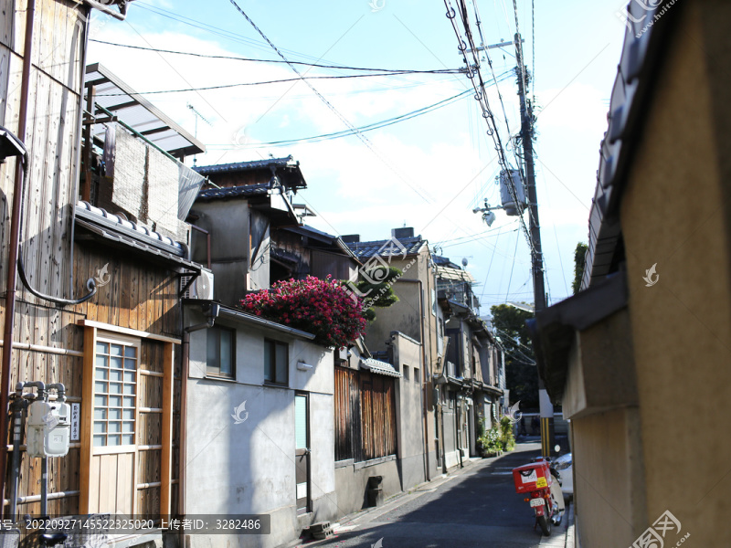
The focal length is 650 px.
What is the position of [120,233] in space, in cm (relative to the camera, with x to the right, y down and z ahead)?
(-308, -51, 820)

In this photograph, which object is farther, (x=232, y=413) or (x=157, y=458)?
(x=232, y=413)

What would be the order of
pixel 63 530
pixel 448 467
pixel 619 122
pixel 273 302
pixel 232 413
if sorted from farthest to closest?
pixel 448 467 > pixel 273 302 > pixel 232 413 > pixel 63 530 > pixel 619 122

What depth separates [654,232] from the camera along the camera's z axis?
234cm

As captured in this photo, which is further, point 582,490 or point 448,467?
point 448,467

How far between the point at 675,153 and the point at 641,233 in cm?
47

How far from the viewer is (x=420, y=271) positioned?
26.4 metres

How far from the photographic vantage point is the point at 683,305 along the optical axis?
2141mm

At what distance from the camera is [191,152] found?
13913mm

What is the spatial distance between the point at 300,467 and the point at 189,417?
391 cm

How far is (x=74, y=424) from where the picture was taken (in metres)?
7.40

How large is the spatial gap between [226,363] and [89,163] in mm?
3730

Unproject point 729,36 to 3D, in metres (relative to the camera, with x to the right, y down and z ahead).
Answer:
(1.11, -0.73, 1.96)

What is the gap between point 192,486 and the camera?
9144 millimetres

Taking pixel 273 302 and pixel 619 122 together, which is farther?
pixel 273 302

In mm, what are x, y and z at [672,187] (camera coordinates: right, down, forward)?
(1027, -288, 2140)

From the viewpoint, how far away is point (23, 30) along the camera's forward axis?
712 cm

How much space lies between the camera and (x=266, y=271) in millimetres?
15778

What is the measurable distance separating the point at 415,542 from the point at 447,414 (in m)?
17.9

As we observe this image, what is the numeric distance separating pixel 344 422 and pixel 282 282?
395 cm

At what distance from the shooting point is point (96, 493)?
24.7 feet

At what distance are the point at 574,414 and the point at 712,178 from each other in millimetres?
2056

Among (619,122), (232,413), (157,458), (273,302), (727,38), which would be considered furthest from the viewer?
(273,302)
